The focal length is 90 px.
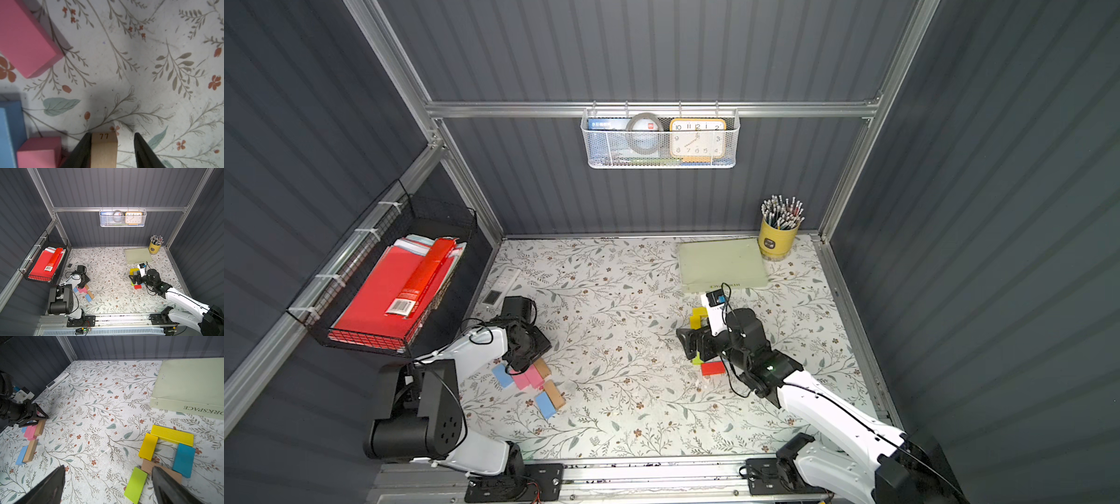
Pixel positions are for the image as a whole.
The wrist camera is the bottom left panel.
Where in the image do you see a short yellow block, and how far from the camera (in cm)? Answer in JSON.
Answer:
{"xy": [148, 446], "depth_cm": 23.7}

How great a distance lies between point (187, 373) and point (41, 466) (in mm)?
538

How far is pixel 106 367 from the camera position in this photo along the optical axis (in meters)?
0.519

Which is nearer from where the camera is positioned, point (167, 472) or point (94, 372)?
point (167, 472)

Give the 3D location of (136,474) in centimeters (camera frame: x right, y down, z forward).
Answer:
(5.4, 11.4, 21.4)

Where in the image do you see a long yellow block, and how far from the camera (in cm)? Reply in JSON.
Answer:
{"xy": [173, 436], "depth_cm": 23.5}

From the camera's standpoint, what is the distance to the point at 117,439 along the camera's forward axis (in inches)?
11.24

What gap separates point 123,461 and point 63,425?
0.278 m

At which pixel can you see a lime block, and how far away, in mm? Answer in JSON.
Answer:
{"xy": [136, 484], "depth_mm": 205}

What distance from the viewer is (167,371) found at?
0.313 metres

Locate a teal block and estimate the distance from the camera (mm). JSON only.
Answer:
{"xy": [184, 459], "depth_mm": 205}

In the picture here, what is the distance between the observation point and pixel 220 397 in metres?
0.226

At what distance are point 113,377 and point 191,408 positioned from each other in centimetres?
32.8

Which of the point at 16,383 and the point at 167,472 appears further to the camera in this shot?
the point at 16,383

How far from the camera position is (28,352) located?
505 millimetres

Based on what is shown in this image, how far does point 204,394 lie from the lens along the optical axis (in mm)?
240

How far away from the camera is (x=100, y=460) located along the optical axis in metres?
0.266

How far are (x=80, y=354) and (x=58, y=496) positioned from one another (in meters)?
0.844

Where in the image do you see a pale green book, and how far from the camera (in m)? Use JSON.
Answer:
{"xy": [197, 383], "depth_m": 0.260}

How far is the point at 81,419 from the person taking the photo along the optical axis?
1.207 ft

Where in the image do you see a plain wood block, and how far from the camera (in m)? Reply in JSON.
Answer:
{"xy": [146, 466], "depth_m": 0.217}

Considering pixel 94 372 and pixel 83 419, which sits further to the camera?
pixel 94 372

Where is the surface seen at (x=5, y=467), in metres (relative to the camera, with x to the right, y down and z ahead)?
(-0.408, 0.168, 0.350)
